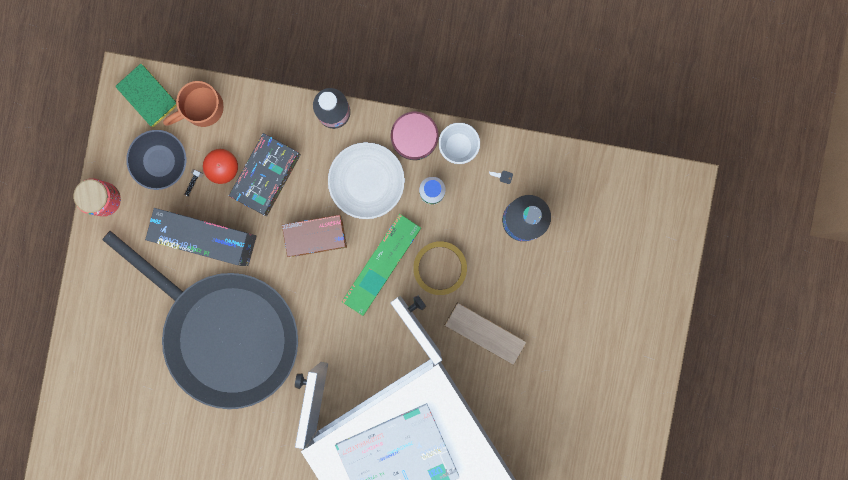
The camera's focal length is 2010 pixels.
Input: So is the pan at (223, 335) further from the camera than 1.5m, would you say? Answer in JSON.
Output: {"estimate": true}
Input: How far are the bowl at (156, 159) and the sponge at (146, 95) from each other (m)? Answer in JSON.
Output: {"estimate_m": 0.12}
Input: What's the length of the vector from the bottle at (432, 190) to the pan at (223, 335) (m)? Answer in JSON.
Output: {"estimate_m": 0.47}
Input: Work out how far the spot at (179, 57) is from the camera's viewpoint. [m] Answer in JSON.
Output: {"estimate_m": 4.40}
